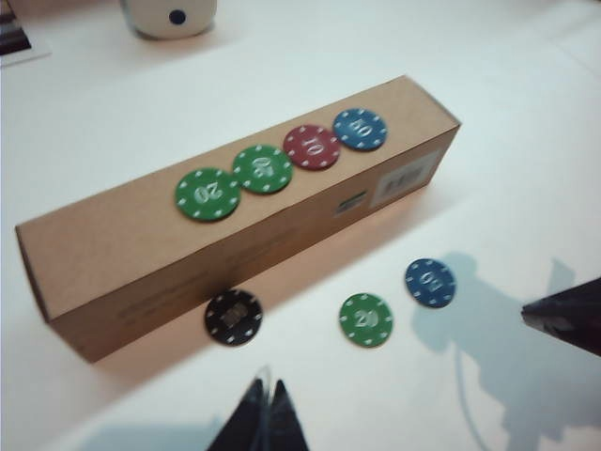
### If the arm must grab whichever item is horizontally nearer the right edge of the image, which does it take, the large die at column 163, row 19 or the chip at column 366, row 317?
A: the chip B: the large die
A

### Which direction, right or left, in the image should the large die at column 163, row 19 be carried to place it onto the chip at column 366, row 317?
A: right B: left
A

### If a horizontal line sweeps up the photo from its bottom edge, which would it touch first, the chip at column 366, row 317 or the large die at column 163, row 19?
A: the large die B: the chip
B

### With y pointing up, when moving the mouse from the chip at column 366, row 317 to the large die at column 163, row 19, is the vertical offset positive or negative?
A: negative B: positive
B

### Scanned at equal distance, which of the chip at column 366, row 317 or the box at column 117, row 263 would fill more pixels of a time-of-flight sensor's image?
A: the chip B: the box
B

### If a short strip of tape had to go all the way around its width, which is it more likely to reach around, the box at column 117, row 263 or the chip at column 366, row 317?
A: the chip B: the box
A

